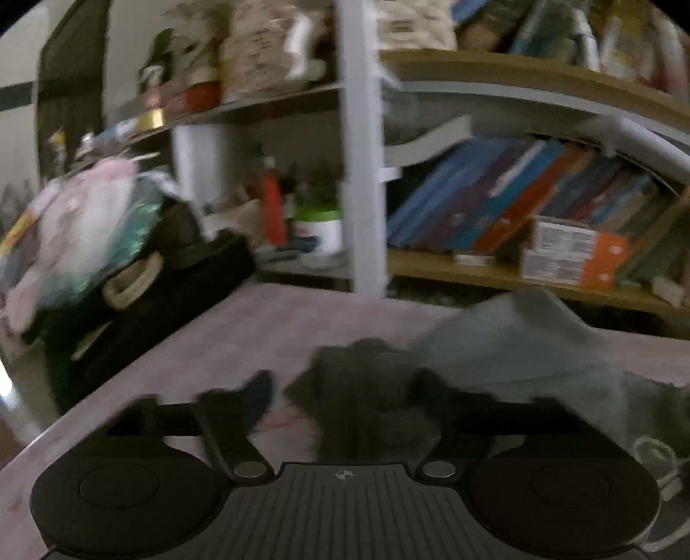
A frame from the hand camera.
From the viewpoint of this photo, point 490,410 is 3.3 inches away.
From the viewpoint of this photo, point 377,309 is 15.9 inches away.
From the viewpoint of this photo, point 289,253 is 22.8 inches away.
